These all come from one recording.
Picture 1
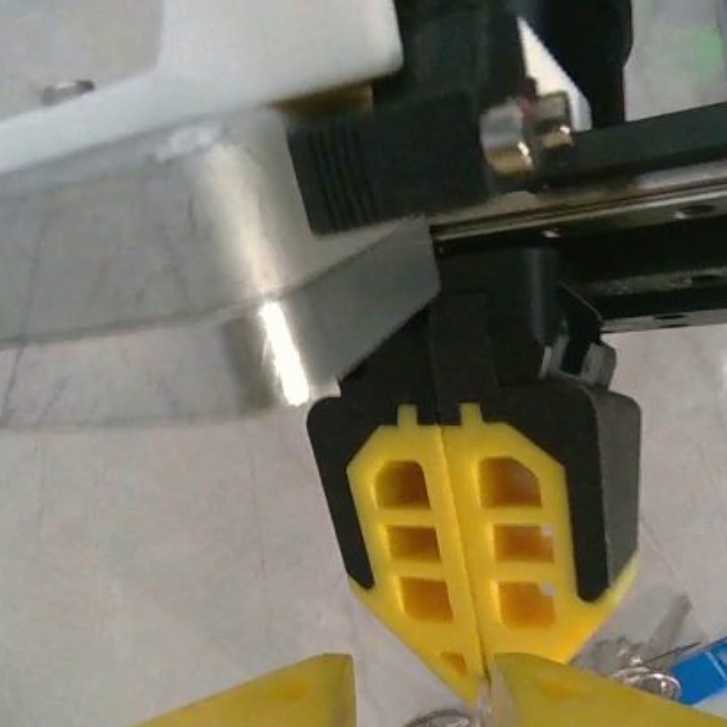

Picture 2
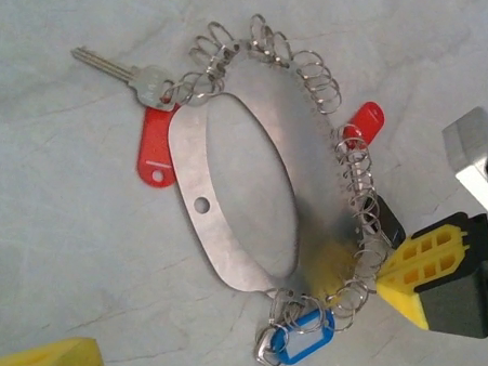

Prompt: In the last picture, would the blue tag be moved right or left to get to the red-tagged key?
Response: left

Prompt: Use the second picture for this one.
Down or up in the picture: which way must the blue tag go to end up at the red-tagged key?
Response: up

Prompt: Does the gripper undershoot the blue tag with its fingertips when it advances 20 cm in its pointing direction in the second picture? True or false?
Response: false

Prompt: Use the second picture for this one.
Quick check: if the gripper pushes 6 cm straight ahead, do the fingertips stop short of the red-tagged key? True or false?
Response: true

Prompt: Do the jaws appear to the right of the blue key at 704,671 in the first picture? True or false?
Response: false

